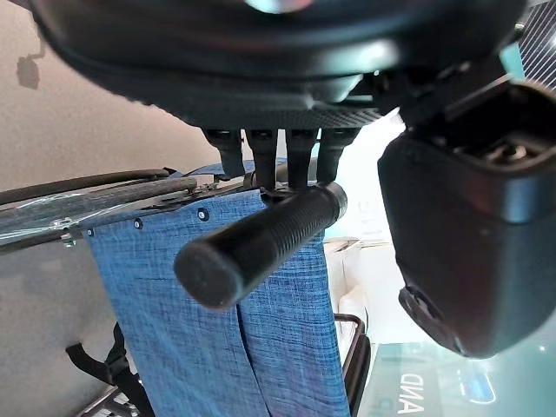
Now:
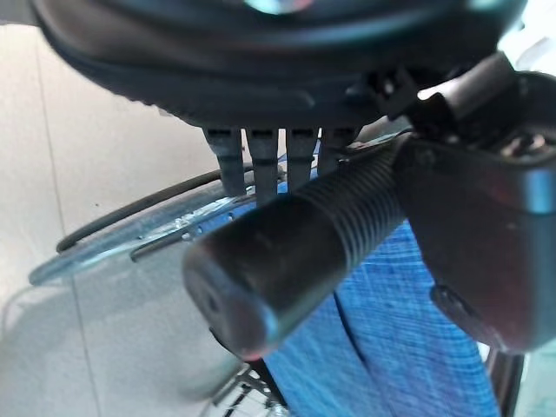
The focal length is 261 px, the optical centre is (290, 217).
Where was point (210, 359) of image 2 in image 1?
[63, 384]
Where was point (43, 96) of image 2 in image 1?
out of view
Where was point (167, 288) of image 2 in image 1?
[11, 297]
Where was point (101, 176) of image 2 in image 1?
out of view
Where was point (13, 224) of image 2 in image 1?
out of view
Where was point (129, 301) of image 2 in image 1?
out of view
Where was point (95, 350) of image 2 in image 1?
out of view
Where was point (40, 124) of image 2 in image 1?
out of view
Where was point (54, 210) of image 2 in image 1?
out of view
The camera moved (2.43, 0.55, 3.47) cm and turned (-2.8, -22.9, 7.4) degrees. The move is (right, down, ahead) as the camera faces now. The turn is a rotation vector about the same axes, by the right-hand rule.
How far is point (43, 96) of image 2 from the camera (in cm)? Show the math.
Same point in image 1: out of view, so can't triangulate
Estimated depth ≈ 62.1 cm
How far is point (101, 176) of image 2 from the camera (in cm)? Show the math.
Same point in image 1: out of view, so can't triangulate
Estimated depth ≈ 67.0 cm
